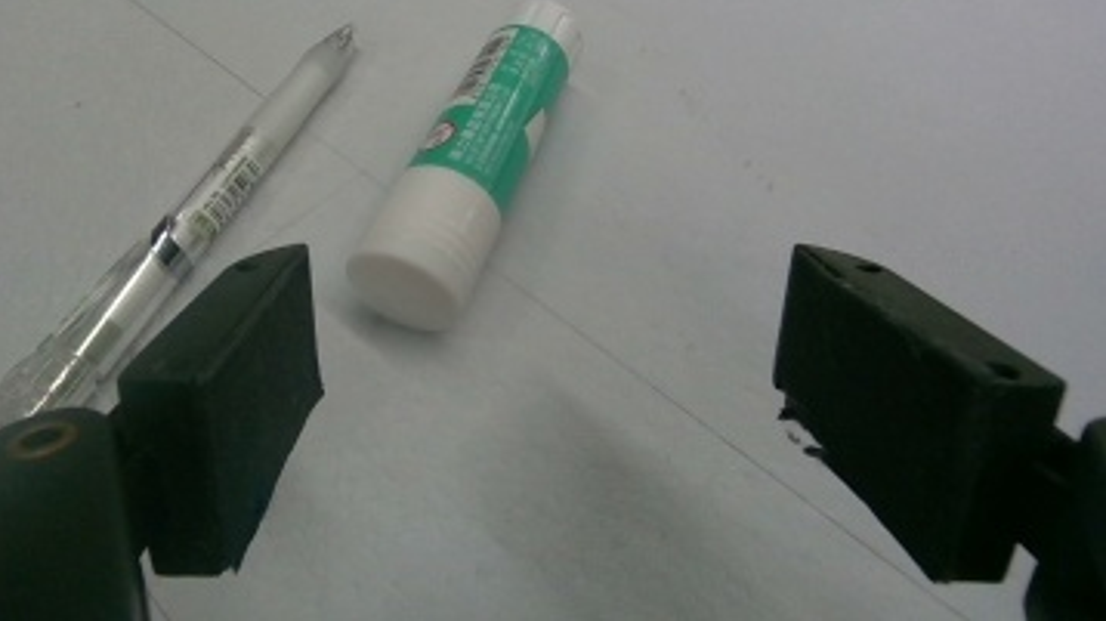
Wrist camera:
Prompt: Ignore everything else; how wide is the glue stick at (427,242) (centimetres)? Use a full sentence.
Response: Measured across, the glue stick at (427,242) comes to 2.2 centimetres.

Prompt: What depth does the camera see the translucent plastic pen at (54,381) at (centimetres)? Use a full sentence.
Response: Seen from the camera, the translucent plastic pen at (54,381) lies at a depth of 13.8 centimetres.

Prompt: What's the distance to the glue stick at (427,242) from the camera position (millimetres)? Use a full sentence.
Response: The range from the camera to the glue stick at (427,242) is 134 millimetres.

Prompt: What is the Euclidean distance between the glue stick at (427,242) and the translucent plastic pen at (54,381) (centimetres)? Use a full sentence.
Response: The estimated distance from the translucent plastic pen at (54,381) to the glue stick at (427,242) is 8.3 centimetres.

